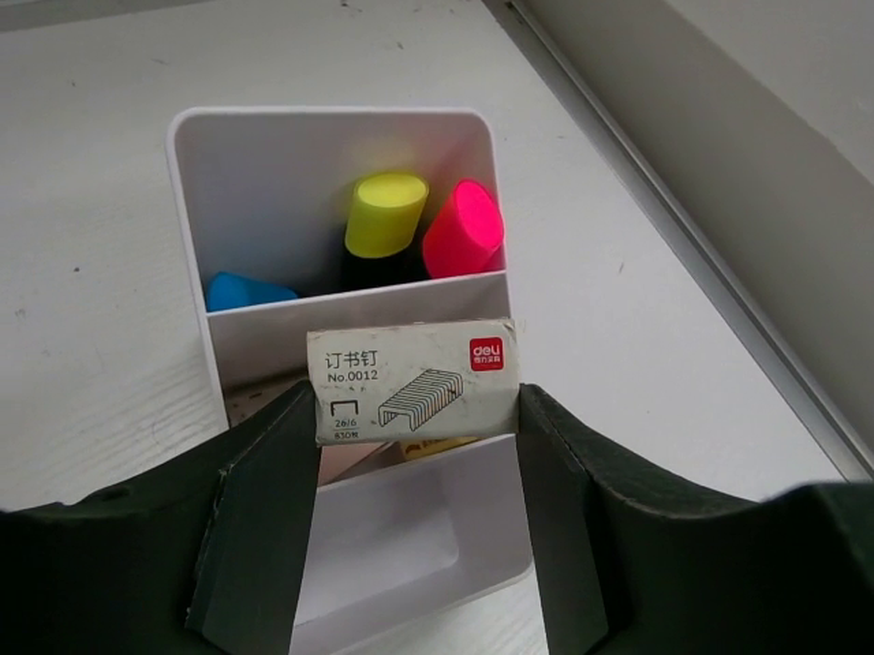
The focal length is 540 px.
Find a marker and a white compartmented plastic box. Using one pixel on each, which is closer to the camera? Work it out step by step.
Marker: pixel (387, 198), depth ≈ 17.8 cm
White compartmented plastic box: pixel (417, 538), depth ≈ 24.4 cm
Compare the depths: 17.8 < 24.4
Answer: marker
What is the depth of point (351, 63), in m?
0.338
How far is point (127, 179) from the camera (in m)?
0.262
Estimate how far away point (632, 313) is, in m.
0.342
